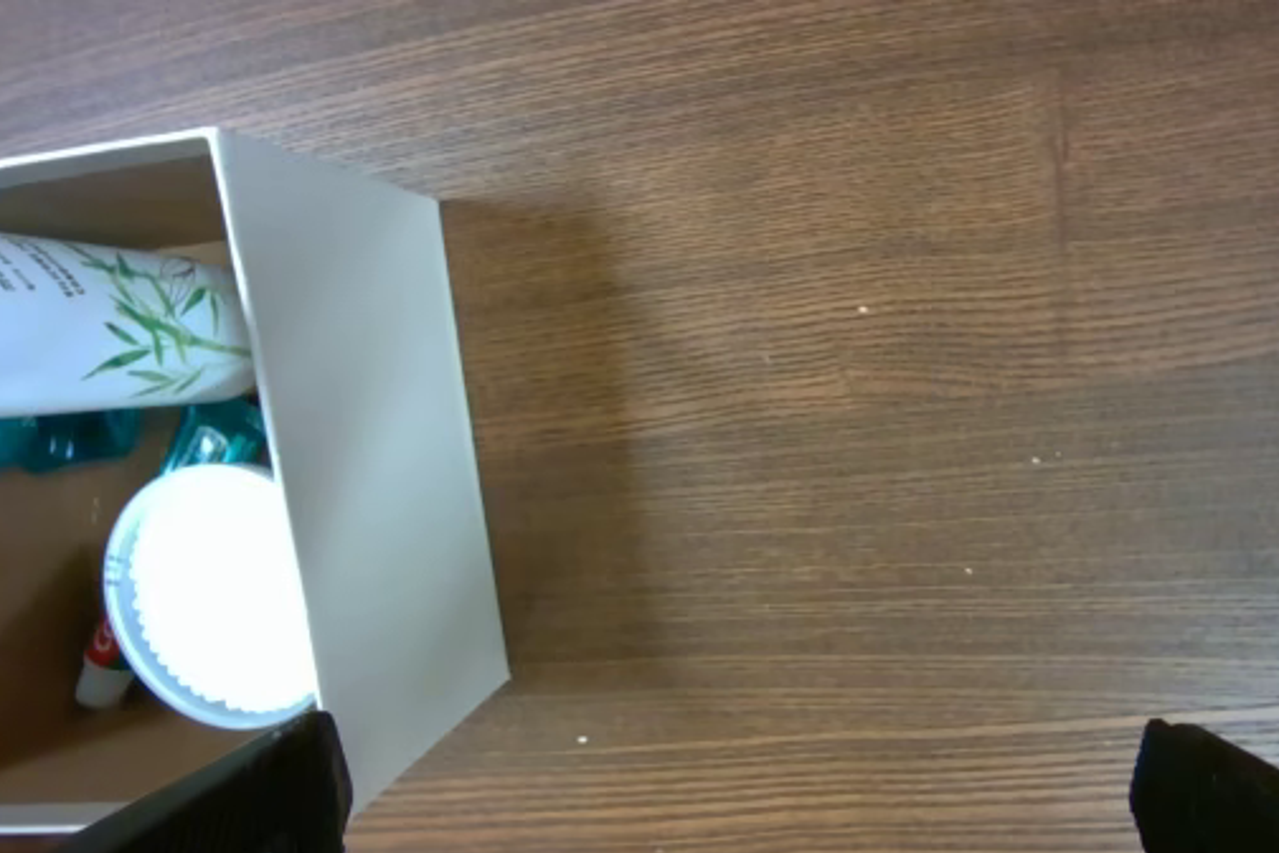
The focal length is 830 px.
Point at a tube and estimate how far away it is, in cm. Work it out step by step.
Location: (85, 321)
Endpoints: (106, 247), (106, 409)
Apparent size = 409 − 247 = 162 px
Actual size ≈ 4.7 cm
Depth = focal length × actual size / apparent size = 830 × 4.7 / 162 = 24.1 cm
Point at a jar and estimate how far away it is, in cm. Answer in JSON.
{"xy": [211, 597], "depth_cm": 24.4}
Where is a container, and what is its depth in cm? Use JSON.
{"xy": [364, 435], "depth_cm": 24.4}
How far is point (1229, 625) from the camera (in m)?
0.279
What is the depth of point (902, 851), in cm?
30.6
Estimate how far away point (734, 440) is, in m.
0.296
